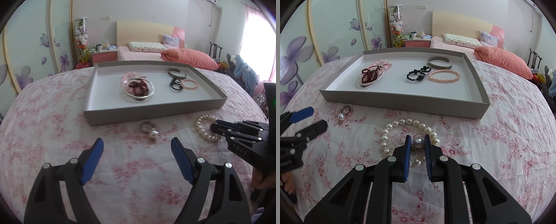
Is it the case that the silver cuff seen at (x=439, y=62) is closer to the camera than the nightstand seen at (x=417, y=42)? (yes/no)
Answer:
yes
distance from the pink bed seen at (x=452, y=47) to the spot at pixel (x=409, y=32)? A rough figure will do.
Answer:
103 cm
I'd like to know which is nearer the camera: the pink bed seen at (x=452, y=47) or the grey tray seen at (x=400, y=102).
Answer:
the grey tray
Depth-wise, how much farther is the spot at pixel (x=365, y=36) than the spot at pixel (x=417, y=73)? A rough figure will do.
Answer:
86 cm
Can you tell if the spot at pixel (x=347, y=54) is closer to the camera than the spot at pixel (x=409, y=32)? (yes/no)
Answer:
yes
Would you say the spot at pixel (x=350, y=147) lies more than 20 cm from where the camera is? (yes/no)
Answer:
no
